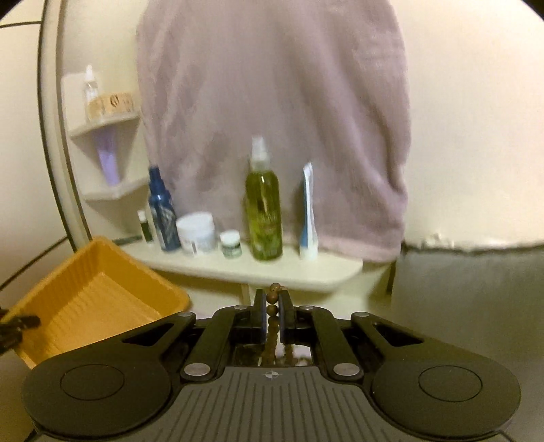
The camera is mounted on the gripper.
**Question:** Who's closer to the camera, pixel (287, 18) or pixel (165, 376)?
**Answer:** pixel (165, 376)

**Question:** Who's closer to the camera, pixel (153, 122) or pixel (372, 150)?
**Answer:** pixel (372, 150)

**Question:** Can you tell how far pixel (215, 172) is from the camera?
**Answer:** 0.393 m

**Question:** What's the distance to pixel (307, 273) from the camera position?
**Answer:** 0.353 m

